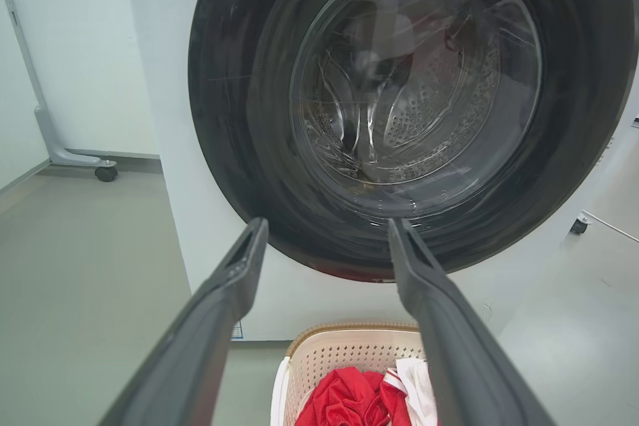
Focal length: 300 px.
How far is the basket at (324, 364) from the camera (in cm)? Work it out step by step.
Real size ≈ 22.1 cm
Endpoints: (273, 392), (403, 324)
Apparent size = √((403 − 273)² + (392 − 324)²) = 147 px
Depth = focal length × real size / apparent size = 300 × 22.1 / 147 = 45.1 cm
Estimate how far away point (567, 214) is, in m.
0.44
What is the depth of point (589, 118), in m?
0.34
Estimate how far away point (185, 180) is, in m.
0.39
